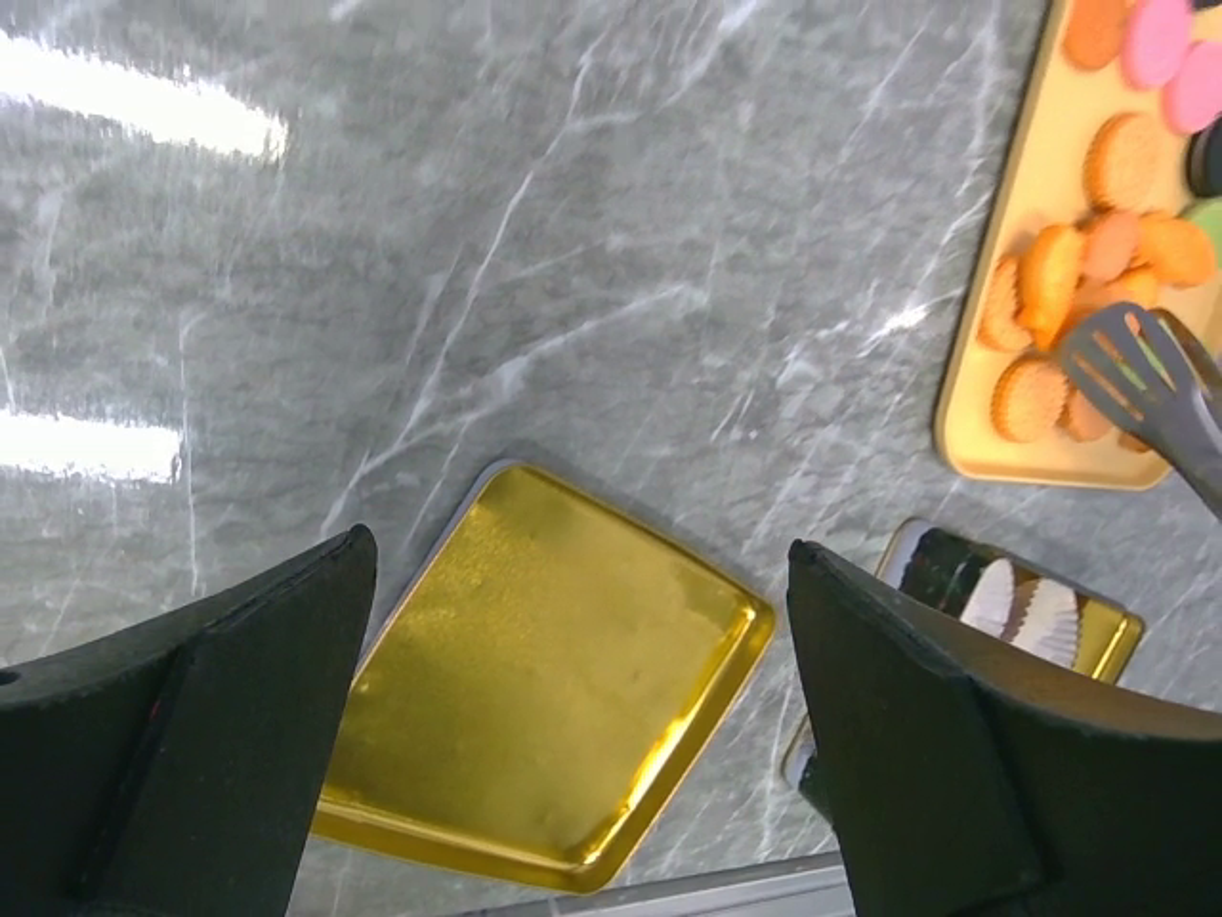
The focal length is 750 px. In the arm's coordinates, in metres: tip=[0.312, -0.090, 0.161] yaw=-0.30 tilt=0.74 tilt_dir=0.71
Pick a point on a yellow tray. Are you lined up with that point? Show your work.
Yellow tray: pixel (562, 660)
Spot straight below the gripper: (420, 411)
Offset right in the picture ≈ 0.058 m
Offset up in the picture ≈ -0.119 m
Picture right, in the arm's axes = (cos(yaw), sin(yaw)) = (cos(-0.30), sin(-0.30)) = (0.955, -0.296)
Picture up, in the arm's axes = (-sin(yaw), cos(yaw)) = (0.296, 0.955)
Move = offset right · picture right + offset up · picture up = 0.058 · (0.955, -0.296) + (-0.119) · (0.296, 0.955) = (0.020, -0.131) m
New position = tip + move = (0.312, -0.090) + (0.020, -0.131) = (0.332, -0.221) m
Length of the move = √(0.020² + (-0.131)²) = 0.133 m
Lined up (within 0.02 m)? 0.133 ≥ 0.02, so no
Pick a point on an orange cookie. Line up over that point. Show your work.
Orange cookie: pixel (1121, 161)
Spot straight below the gripper: (420, 411)
Offset right in the picture ≈ 0.353 m
Offset up in the picture ≈ 0.108 m
Picture right, in the arm's axes = (cos(yaw), sin(yaw)) = (cos(-0.30), sin(-0.30)) = (0.955, -0.296)
Picture up, in the arm's axes = (-sin(yaw), cos(yaw)) = (0.296, 0.955)
Move = offset right · picture right + offset up · picture up = 0.353 · (0.955, -0.296) + 0.108 · (0.296, 0.955) = (0.369, -0.001) m
New position = tip + move = (0.312, -0.090) + (0.369, -0.001) = (0.681, -0.091) m
Length of the move = √(0.369² + (-0.001)²) = 0.369 m
Lined up before the move (within 0.02 m)? 0.369 ≥ 0.02, so no
